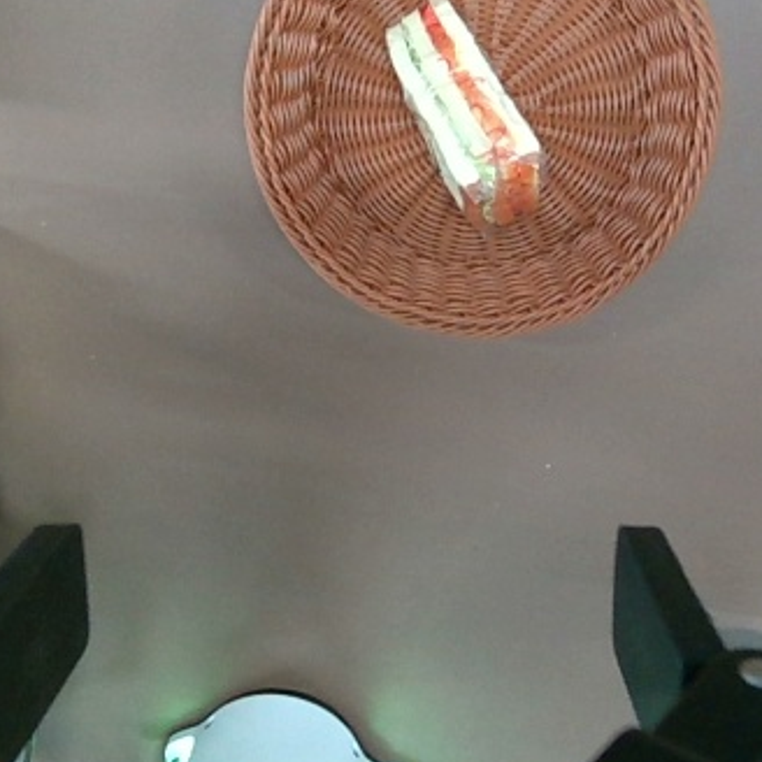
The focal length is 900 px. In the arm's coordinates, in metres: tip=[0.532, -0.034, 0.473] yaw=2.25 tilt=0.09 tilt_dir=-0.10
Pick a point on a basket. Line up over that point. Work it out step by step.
Basket: pixel (482, 98)
Spot straight below the gripper: (445, 171)
Gap right in the image ≈ 0.025 m
Gap up in the image ≈ 0.056 m
Image right, in the arm's axes = (cos(yaw), sin(yaw)) = (cos(2.25), sin(2.25)) = (-0.628, 0.778)
Image up, in the arm's axes = (-sin(yaw), cos(yaw)) = (-0.778, -0.628)
Move = gap right × image right + gap up × image up = 0.025 × (-0.628, 0.778) + 0.056 × (-0.778, -0.628) = (-0.059, -0.016) m
Goal = tip + move = (0.532, -0.034) + (-0.059, -0.016) = (0.473, -0.050) m
Distance to move = √((-0.059)² + (-0.016)²) = 0.061 m
Lined up already (within 0.02 m)? 0.061 ≥ 0.02, so no
